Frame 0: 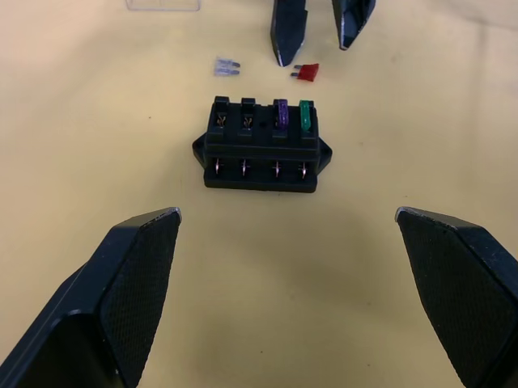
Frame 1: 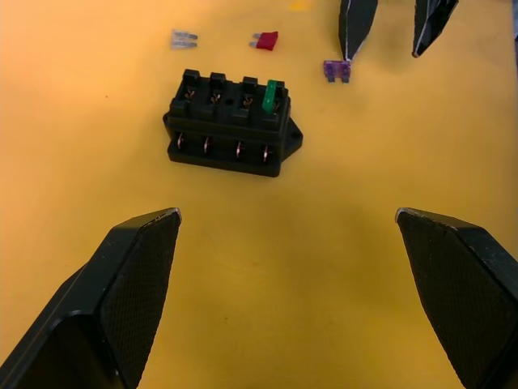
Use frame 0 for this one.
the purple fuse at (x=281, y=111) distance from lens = 17.3 centimeters
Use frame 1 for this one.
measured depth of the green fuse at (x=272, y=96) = 16.5 centimeters
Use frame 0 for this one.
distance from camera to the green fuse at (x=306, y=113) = 17.2 centimeters
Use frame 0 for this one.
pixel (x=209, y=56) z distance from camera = 25.3 centimeters
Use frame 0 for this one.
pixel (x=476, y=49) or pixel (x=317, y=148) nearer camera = pixel (x=317, y=148)
